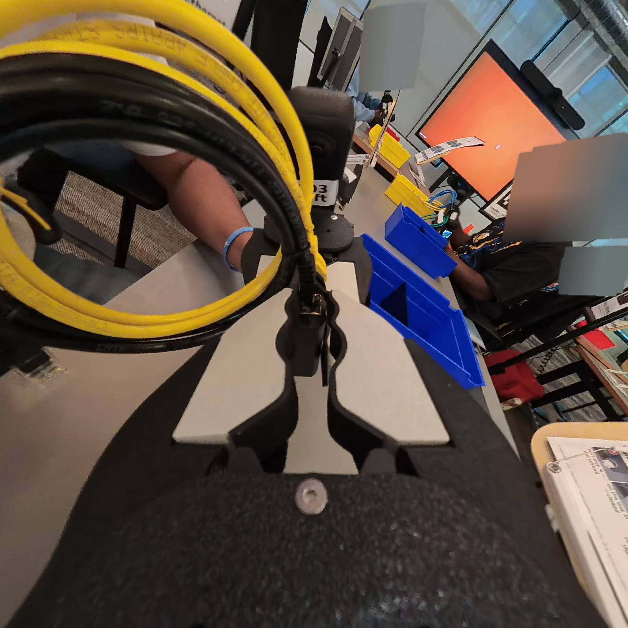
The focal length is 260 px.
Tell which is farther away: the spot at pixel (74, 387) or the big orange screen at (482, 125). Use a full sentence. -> Depth comparison of the spot at pixel (74, 387) and the big orange screen at (482, 125): the farther is the big orange screen at (482, 125).
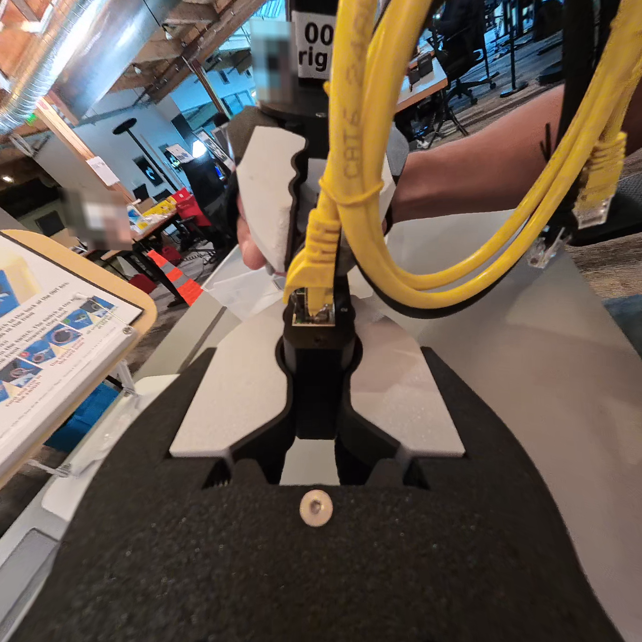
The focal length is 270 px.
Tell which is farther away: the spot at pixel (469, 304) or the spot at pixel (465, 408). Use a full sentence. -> Depth comparison of the spot at pixel (469, 304) and the spot at pixel (465, 408): the farther is the spot at pixel (469, 304).
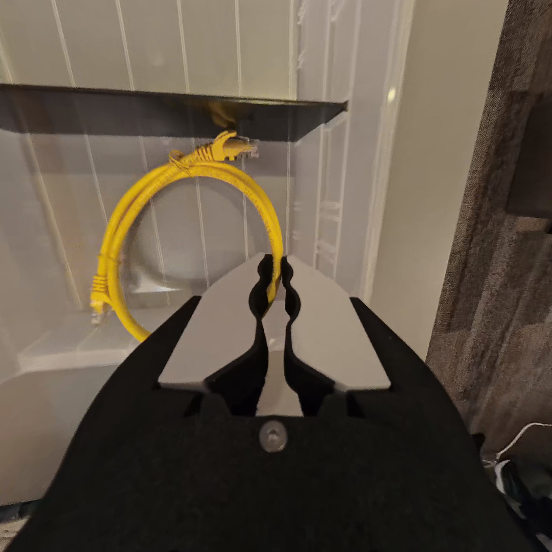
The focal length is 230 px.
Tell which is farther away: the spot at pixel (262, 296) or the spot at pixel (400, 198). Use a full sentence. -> Depth comparison of the spot at pixel (262, 296) and the spot at pixel (400, 198): the farther is the spot at pixel (400, 198).
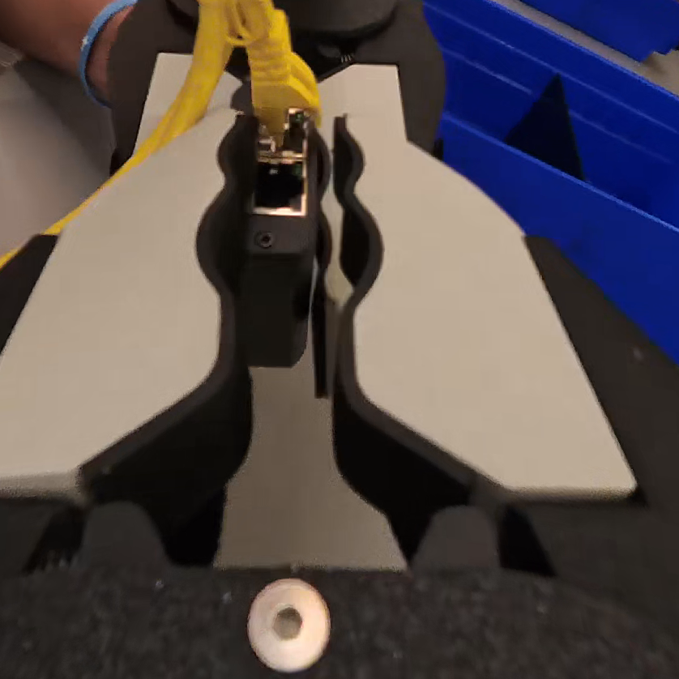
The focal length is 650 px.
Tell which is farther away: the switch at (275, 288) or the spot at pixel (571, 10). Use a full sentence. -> Depth comparison of the switch at (275, 288) and the spot at pixel (571, 10): the farther is the spot at pixel (571, 10).
